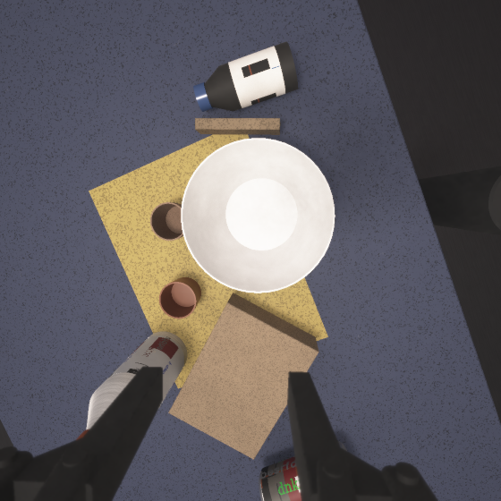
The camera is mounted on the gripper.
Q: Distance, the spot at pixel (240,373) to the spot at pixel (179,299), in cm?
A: approximately 12.9 cm
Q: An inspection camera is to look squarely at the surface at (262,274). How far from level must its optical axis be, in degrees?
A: approximately 22 degrees
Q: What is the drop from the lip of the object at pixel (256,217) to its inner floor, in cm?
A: approximately 8.4 cm
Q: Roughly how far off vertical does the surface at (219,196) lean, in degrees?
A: approximately 25 degrees
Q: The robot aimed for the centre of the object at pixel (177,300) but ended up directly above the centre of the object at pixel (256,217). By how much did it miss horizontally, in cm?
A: approximately 14.9 cm
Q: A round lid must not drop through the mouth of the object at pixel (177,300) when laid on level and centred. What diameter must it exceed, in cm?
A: approximately 4.5 cm
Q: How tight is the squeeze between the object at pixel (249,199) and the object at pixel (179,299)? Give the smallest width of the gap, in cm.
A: approximately 5.6 cm
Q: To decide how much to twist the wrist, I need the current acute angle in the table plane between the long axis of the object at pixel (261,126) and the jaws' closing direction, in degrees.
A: approximately 0 degrees
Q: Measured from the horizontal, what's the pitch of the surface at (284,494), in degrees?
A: approximately 33 degrees
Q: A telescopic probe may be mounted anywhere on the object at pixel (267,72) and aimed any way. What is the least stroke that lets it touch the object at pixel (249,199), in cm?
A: approximately 6.3 cm
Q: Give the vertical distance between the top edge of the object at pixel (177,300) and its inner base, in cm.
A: approximately 3.6 cm
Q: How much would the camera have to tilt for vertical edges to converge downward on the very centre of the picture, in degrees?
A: approximately 10 degrees
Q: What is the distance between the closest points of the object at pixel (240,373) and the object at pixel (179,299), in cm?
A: approximately 3.3 cm
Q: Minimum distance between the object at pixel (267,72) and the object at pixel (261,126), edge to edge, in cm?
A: approximately 0.9 cm
